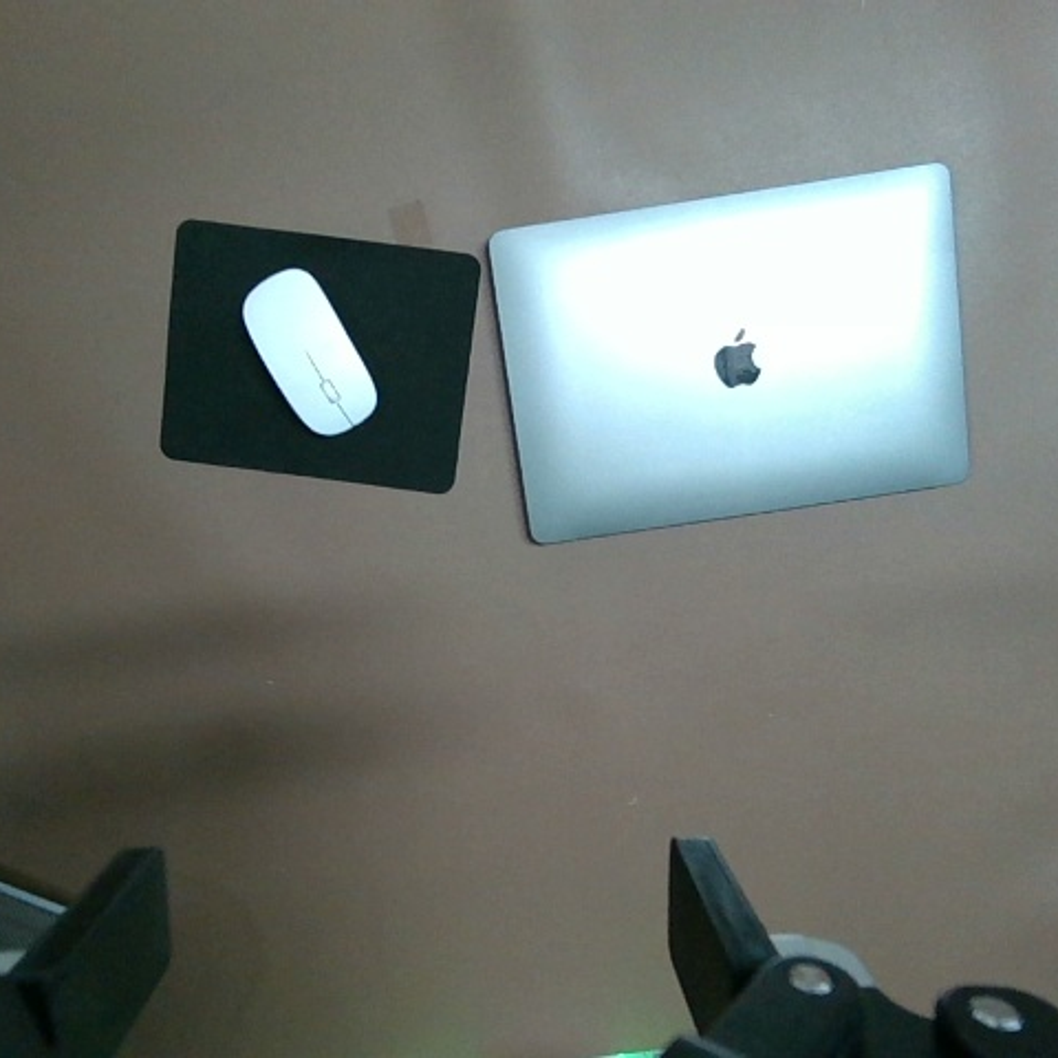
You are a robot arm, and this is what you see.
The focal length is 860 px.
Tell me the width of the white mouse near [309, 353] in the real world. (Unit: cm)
5.8 centimetres
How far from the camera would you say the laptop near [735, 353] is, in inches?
22.5 inches
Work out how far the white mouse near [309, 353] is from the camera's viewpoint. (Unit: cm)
56.4 centimetres
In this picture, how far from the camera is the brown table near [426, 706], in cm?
61.9 centimetres
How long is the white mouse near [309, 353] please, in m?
0.113 metres
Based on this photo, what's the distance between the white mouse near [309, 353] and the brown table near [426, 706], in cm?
26.0 centimetres
